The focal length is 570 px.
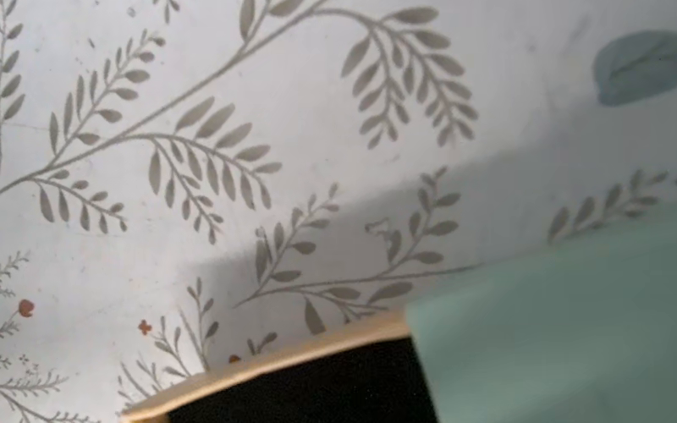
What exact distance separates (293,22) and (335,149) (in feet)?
0.093

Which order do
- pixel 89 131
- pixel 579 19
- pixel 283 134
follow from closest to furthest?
pixel 579 19
pixel 283 134
pixel 89 131

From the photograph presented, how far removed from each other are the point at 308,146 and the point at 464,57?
37 mm

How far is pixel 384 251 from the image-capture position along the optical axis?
12.7cm

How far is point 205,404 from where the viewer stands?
121 mm

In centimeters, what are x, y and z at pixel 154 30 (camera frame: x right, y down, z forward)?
(-4.8, -4.3, 14.7)

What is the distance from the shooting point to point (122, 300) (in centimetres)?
15.4

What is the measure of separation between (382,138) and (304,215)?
24mm

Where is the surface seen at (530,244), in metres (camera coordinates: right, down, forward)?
(0.037, 0.007, 0.117)

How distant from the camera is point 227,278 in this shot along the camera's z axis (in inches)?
5.59

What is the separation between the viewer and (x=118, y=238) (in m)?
0.154

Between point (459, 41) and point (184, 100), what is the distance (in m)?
0.067

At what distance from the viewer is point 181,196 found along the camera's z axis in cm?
14.6

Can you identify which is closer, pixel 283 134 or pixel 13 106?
pixel 283 134

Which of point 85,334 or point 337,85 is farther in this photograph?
point 85,334

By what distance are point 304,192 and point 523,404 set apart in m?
0.069

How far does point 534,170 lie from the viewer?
11.7 cm

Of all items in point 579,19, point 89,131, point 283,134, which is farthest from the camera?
point 89,131

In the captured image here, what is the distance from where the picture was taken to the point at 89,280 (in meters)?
0.158

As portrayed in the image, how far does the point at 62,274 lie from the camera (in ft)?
0.531

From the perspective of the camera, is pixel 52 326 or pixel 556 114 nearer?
pixel 556 114

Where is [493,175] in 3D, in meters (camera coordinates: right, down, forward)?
(0.030, -0.006, 0.119)

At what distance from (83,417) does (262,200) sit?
0.289 ft
